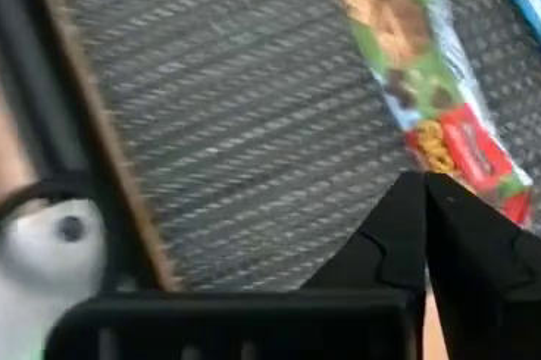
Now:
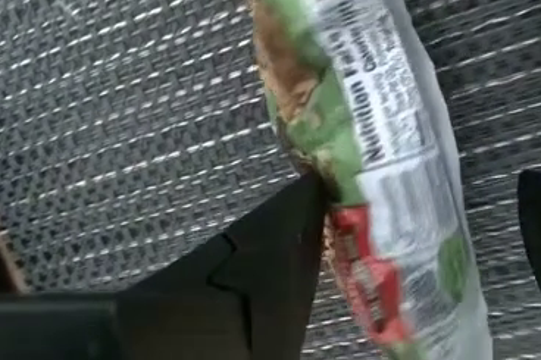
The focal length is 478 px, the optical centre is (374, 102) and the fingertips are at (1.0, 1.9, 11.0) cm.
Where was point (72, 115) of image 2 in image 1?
[213, 101]
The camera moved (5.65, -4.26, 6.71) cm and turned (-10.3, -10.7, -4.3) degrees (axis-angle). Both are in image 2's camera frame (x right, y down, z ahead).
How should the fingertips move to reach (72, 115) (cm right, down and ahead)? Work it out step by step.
Same point in image 1: (213, 101)
Lens distortion: small
With the camera's turn undone = (213, 101) rotated by (10.3, 10.7, 4.3) degrees = (309, 7)
Disparity in x = 309 - 72 = 237 px
Pixels from centre = 309 - 374 = -65 px
Depth = (focal length * move right - pixels from centre * move ahead) / disparity = (478 * 5.65 - (-65) * 6.71) / 237 = (2700.7 - (-436.15)) / 237 = 3136.85 / 237 = 13.2 cm
Right of the camera = (x - centre x) * depth / focal length = (72 - 374) * 13.2 / 478 = -8.3 cm
Down from the camera = (y - centre y) * depth / focal length = (115 - 102) * 13.2 / 478 = 0.4 cm
Offset = (right, down, depth) - fingertips = (-8.3, 0.4, 13.2) - (1.0, 1.9, 11.0) = (-9.3, -1.5, 2.2) cm
Would closing now pinch that exact spot? no
